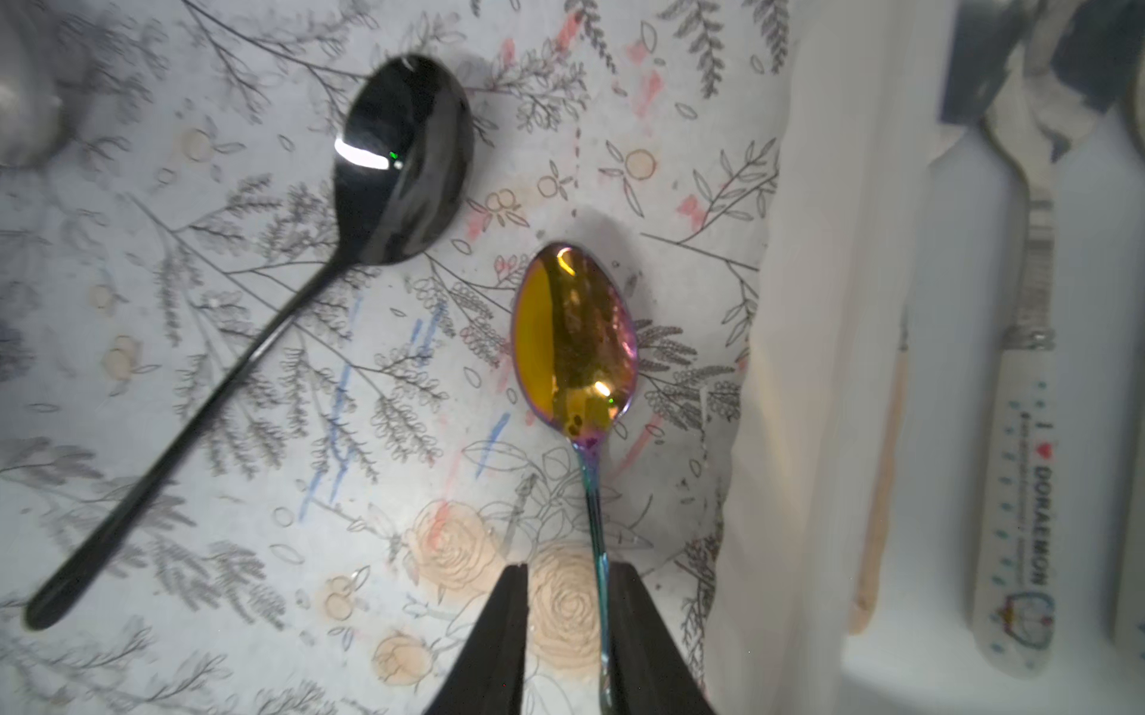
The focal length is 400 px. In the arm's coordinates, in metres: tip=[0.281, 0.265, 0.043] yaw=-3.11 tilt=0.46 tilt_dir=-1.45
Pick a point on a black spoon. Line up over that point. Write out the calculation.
Black spoon: pixel (403, 147)
Where the gripper would land: (573, 532)
Offset right in the image: about -0.042 m
Offset up in the image: about 0.098 m
Image right, in the arm's axes = (cos(yaw), sin(yaw)) = (cos(-3.11), sin(-3.11)) = (-1.000, -0.032)
Image up, in the arm's axes = (-sin(yaw), cos(yaw)) = (0.032, -1.000)
Move = offset right * image right + offset up * image up = -0.042 * (-1.000, -0.032) + 0.098 * (0.032, -1.000) = (0.045, -0.097) m
Goal = tip + move = (0.281, 0.265) + (0.045, -0.097) = (0.326, 0.168) m
Distance to move = sqrt(0.045^2 + (-0.097)^2) = 0.107 m
Lined up before the move (within 0.02 m)? 0.107 >= 0.02, so no
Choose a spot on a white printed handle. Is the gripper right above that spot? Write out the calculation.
White printed handle: pixel (1011, 621)
Where the gripper would land: (573, 532)
Offset right in the image: about 0.117 m
Offset up in the image: about -0.015 m
Image right, in the arm's axes = (cos(yaw), sin(yaw)) = (cos(-3.11), sin(-3.11)) = (-1.000, -0.032)
Image up, in the arm's axes = (-sin(yaw), cos(yaw)) = (0.032, -1.000)
Move = offset right * image right + offset up * image up = 0.117 * (-1.000, -0.032) + (-0.015) * (0.032, -1.000) = (-0.117, 0.011) m
Goal = tip + move = (0.281, 0.265) + (-0.117, 0.011) = (0.164, 0.276) m
Distance to move = sqrt((-0.117)^2 + 0.011^2) = 0.118 m
Lined up (within 0.02 m)? 0.118 >= 0.02, so no
